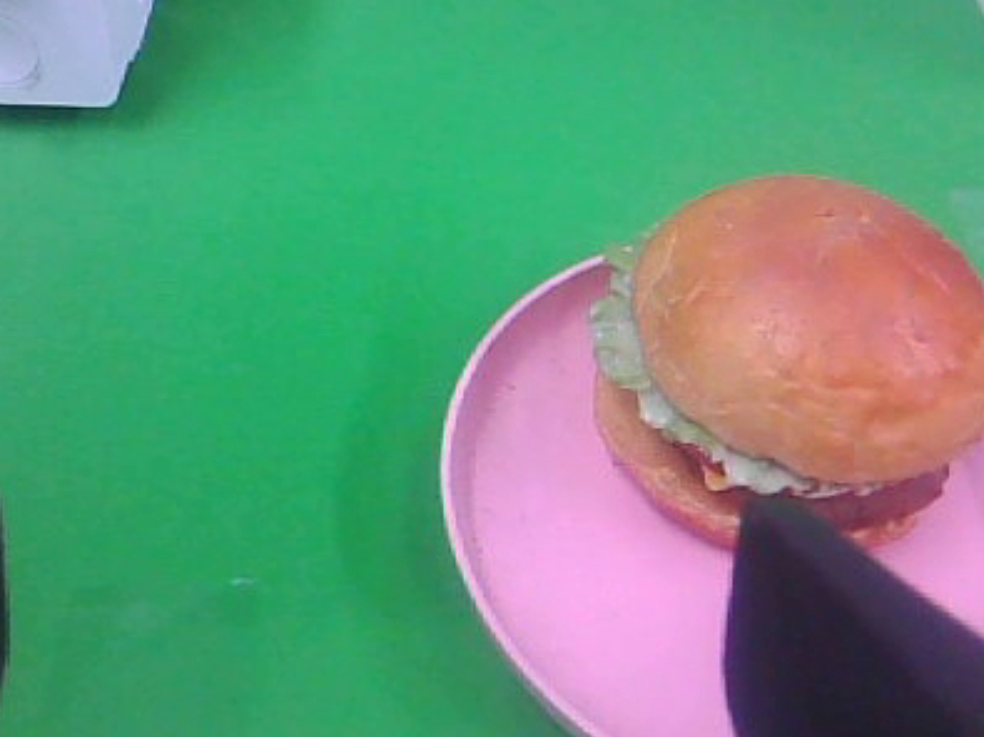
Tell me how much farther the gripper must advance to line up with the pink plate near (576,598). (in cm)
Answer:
20.9 centimeters
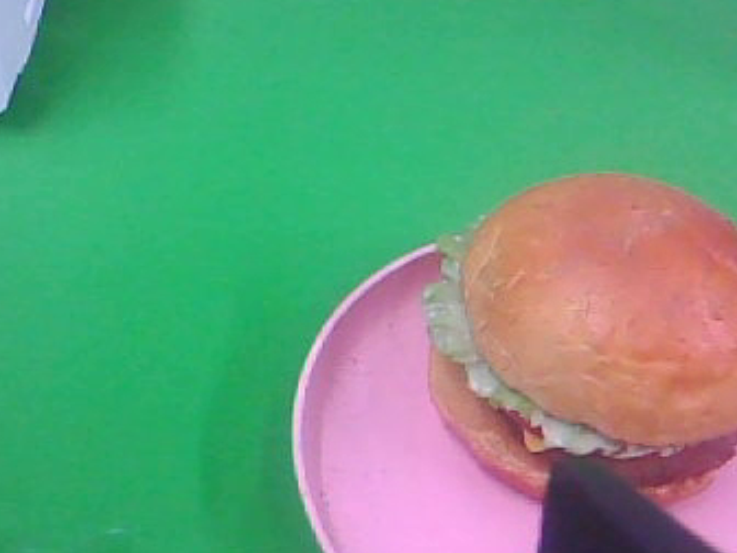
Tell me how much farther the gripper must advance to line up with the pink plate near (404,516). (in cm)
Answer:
21.9 centimeters
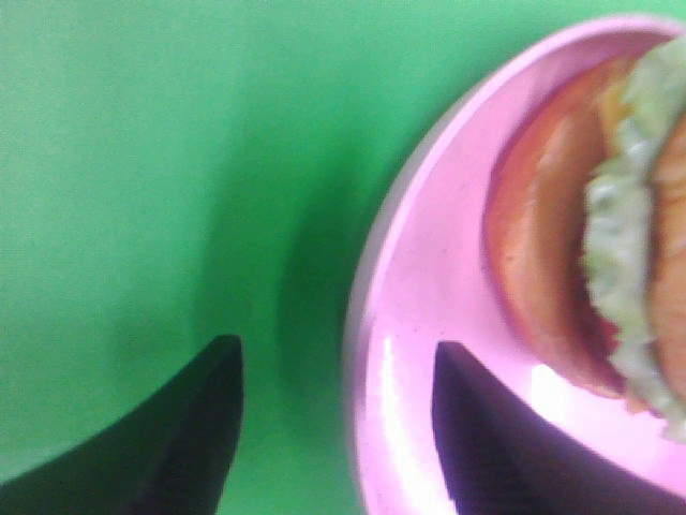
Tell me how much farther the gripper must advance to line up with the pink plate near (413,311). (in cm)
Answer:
2.7 centimeters
